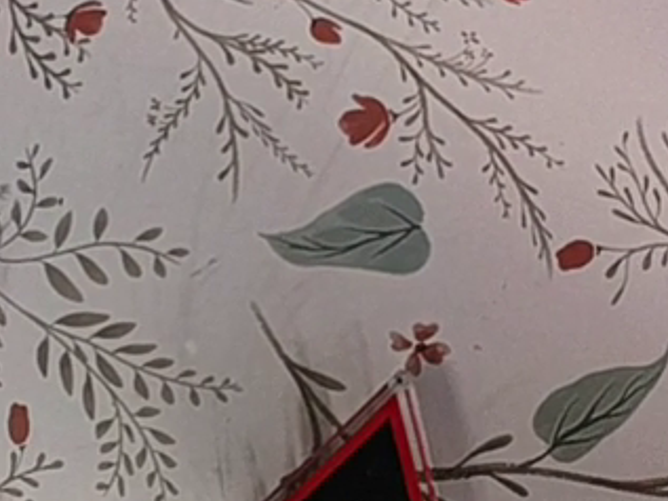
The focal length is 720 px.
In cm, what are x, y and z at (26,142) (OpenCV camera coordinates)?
(-7.5, -2.8, 16.6)

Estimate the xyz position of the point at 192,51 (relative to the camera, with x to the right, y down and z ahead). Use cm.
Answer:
(-3.2, -4.8, 16.5)

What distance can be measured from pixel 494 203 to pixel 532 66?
3.3 centimetres

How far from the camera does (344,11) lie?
0.162 m

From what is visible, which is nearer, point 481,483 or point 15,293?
point 481,483

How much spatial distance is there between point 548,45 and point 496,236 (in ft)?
0.152

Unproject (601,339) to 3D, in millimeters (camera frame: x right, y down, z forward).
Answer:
(55, 17, 141)

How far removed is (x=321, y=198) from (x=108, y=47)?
67mm

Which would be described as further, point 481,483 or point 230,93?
point 230,93

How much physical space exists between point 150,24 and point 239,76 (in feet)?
0.094

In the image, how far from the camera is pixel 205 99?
6.37 inches

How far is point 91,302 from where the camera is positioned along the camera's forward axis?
15.6 centimetres

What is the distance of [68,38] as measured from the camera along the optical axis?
0.170 m

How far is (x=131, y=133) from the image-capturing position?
162 mm

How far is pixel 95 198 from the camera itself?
16.1cm

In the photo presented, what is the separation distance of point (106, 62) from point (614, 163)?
0.394 feet

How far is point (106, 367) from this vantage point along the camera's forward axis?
0.152 metres

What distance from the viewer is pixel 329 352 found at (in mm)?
147

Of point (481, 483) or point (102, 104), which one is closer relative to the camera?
point (481, 483)

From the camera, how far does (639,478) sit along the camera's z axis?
13.4cm

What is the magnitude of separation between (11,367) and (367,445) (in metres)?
0.085
